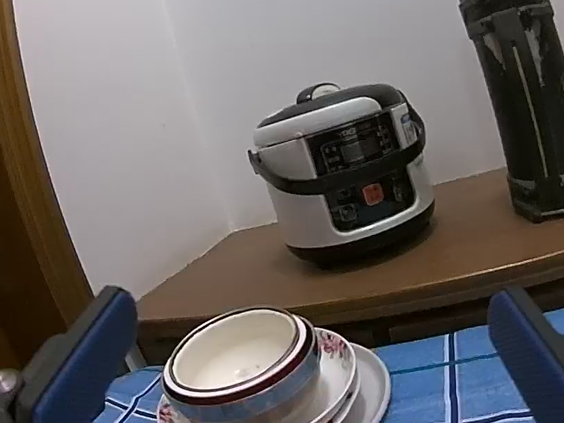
Turn the image upside down: which of the rice cooker or the tall black flask would now appear lower?
Answer: The tall black flask.
A sideways reach starts at the rice cooker and ends at the tall black flask. Which image direction is that, left or right?
Answer: Right.
In a coordinate system for this image where y increases upward, would the rice cooker get a higher y value than the tall black flask?
Answer: No.
Moving rightward in the image from the tall black flask, is the gripper heading away from or toward the rice cooker?
Answer: Away from.
